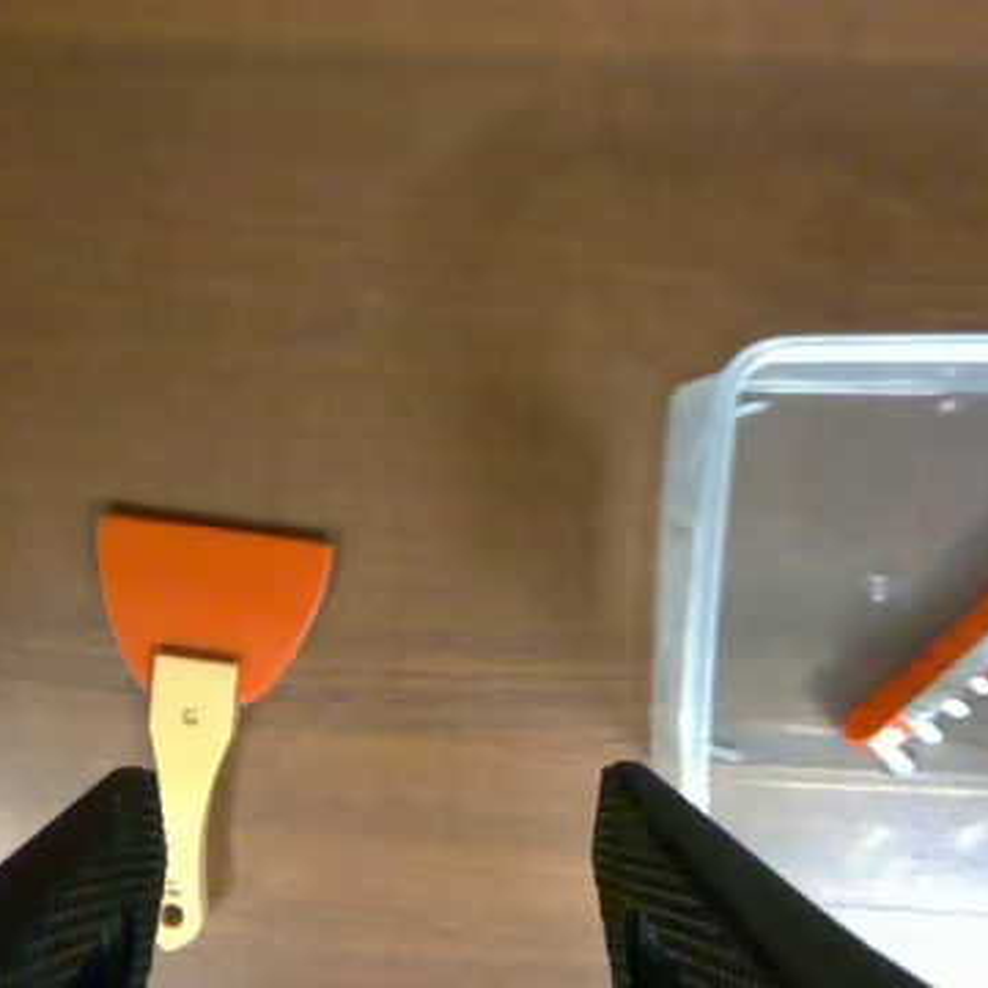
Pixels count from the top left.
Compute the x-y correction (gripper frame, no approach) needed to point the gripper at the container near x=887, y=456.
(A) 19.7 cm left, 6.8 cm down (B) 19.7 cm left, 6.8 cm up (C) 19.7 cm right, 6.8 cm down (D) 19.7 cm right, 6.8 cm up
C
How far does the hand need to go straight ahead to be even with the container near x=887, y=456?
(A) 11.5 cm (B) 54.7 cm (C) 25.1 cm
C
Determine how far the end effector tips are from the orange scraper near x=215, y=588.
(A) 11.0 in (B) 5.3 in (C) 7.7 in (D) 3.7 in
A
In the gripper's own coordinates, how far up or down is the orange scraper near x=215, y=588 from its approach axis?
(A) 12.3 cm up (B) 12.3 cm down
B
